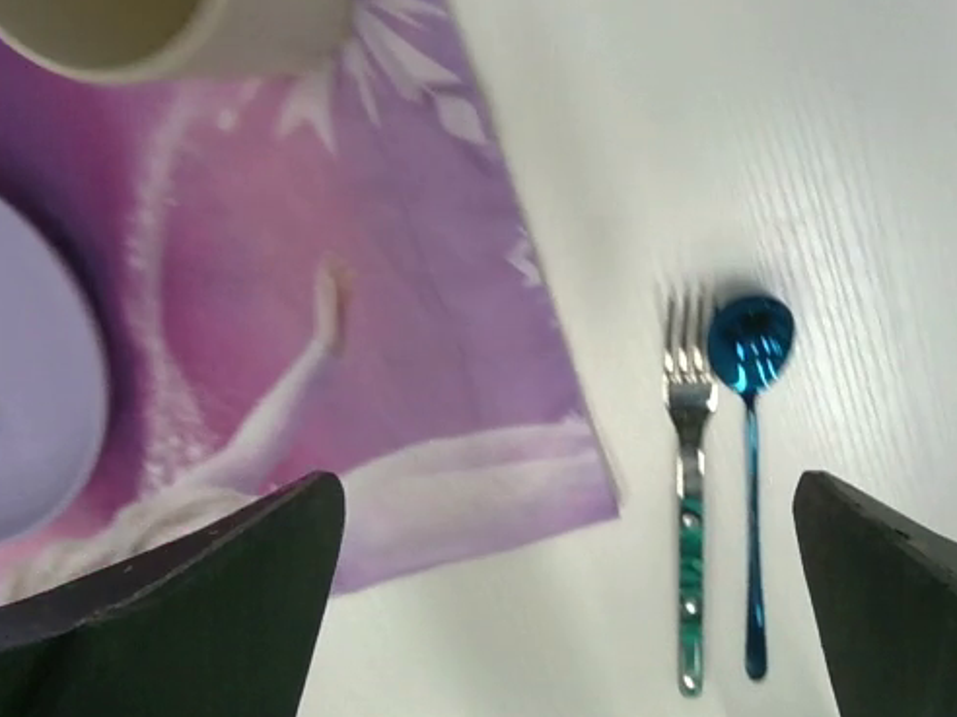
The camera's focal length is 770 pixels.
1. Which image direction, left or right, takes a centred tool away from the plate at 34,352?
Right
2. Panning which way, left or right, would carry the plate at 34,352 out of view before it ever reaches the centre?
Right
